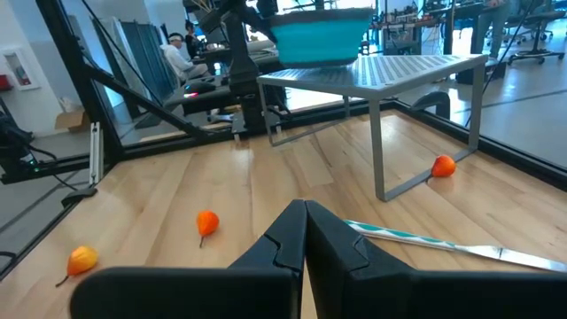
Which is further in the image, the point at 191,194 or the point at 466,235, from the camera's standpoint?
the point at 191,194

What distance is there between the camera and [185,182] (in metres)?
0.55

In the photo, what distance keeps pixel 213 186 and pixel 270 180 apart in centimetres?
10.4

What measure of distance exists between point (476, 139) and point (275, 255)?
52.7 cm

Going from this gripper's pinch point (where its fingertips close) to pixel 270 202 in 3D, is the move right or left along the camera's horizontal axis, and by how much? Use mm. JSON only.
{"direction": "left", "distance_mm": 26}

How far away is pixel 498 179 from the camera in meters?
0.40

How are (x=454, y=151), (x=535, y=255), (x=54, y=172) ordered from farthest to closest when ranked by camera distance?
(x=54, y=172), (x=454, y=151), (x=535, y=255)

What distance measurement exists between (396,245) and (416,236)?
25 mm

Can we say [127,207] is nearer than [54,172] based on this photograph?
Yes

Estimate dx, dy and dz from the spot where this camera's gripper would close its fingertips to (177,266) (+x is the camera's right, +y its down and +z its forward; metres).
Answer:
(-0.134, 0.107, 0.233)

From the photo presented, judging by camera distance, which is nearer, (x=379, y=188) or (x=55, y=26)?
(x=379, y=188)

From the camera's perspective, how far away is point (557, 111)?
264.9cm

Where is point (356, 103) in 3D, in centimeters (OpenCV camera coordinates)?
(20.5, -15.7, 77.5)

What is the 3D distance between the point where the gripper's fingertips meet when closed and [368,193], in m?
0.33

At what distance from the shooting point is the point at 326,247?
72 millimetres

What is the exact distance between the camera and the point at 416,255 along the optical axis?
0.981 feet

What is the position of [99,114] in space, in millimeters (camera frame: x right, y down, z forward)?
(-427, -110, 673)

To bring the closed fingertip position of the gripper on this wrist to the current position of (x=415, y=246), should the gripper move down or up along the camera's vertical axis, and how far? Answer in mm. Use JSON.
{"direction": "down", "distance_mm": 74}

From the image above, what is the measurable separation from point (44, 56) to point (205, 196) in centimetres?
562.1

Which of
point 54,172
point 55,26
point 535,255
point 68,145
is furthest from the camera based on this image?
point 68,145

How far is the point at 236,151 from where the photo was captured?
2.158 ft

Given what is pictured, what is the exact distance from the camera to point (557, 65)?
13.069ft

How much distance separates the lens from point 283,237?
2.87 inches

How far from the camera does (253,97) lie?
721mm

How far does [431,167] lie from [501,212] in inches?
5.22

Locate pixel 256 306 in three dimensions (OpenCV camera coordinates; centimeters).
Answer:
(-0.3, 1.8, 3.5)

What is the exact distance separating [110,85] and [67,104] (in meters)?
5.43
